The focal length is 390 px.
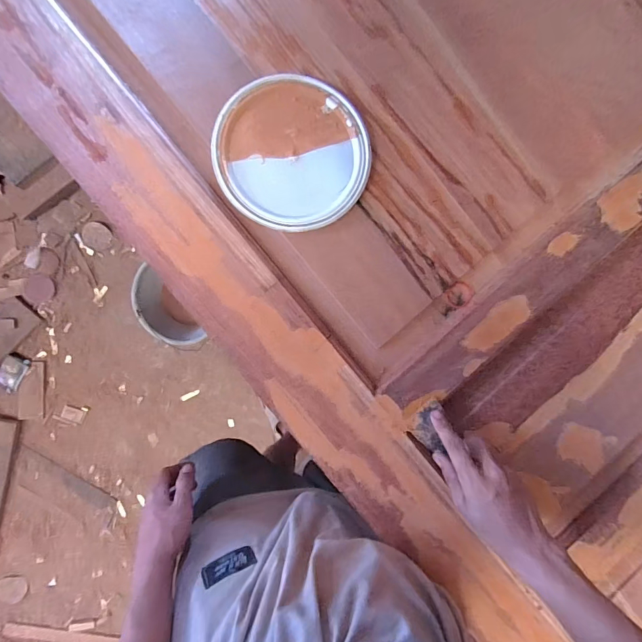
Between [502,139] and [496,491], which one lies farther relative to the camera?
[502,139]

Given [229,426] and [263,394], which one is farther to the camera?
[229,426]

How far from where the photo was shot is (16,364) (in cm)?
121.3

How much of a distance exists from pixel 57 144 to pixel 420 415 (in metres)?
0.506

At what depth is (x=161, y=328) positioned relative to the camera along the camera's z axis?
1145 mm

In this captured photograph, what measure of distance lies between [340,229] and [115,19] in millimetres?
344

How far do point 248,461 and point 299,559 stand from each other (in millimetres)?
330

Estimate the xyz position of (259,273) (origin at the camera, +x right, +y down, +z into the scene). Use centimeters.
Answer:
(-7.1, -5.4, 44.6)

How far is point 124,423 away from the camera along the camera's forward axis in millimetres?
1271

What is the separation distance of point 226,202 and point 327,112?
161mm

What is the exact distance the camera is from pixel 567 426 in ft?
1.622

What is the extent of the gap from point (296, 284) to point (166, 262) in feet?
0.480

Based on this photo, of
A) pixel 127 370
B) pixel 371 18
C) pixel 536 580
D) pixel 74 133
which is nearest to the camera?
pixel 536 580

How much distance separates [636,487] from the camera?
0.499 m

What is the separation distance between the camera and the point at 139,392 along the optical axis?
1276mm

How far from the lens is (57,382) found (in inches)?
49.05

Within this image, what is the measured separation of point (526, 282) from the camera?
48.5 centimetres

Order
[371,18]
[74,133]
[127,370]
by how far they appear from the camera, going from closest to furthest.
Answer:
[74,133] < [371,18] < [127,370]

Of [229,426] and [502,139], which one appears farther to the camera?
[229,426]

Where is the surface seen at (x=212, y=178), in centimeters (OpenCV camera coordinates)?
(-12.3, -16.1, 44.2)

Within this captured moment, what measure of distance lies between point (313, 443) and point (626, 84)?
1.983 ft

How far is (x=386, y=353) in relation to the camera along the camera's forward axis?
469 mm

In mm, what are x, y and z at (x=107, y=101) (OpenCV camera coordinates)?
(-237, -243, 433)
